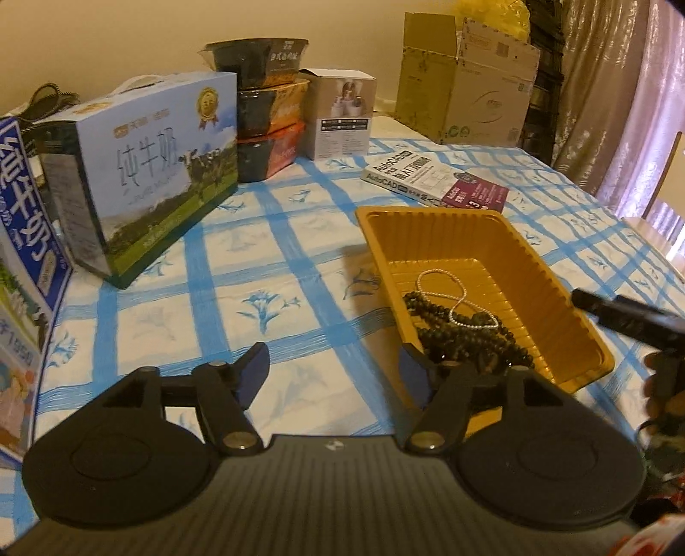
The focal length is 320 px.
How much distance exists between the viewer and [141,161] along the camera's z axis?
27.8 cm

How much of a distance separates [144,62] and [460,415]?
3.847 ft

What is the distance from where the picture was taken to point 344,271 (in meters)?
0.366

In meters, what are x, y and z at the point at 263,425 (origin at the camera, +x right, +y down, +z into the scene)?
(-0.054, 0.119, 0.219)

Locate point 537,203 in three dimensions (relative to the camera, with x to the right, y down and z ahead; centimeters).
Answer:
(45.8, -15.1, 60.1)

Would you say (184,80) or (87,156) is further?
(184,80)

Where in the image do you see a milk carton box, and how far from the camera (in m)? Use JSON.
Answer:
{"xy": [158, 170], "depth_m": 0.309}

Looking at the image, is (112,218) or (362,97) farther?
(362,97)

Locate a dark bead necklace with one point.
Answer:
[466,337]

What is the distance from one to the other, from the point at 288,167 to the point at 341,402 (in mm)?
461

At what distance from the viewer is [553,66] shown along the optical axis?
3.972 ft

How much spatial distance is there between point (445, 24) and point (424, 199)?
1.937 ft

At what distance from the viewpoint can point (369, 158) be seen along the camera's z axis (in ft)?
2.107

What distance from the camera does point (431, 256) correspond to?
391 mm

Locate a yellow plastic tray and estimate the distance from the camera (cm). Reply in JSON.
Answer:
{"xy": [483, 239], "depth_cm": 39.0}

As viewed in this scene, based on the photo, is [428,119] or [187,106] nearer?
[187,106]

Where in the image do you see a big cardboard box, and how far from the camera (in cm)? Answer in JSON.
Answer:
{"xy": [466, 86], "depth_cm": 72.5}

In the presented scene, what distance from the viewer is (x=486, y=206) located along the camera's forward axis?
1.640 ft

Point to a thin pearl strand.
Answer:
[445,294]

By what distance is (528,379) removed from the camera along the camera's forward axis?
0.080 meters

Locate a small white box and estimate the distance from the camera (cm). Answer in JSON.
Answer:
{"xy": [342, 115], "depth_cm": 57.5}

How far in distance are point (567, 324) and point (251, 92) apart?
0.519 meters

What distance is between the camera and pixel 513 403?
69mm
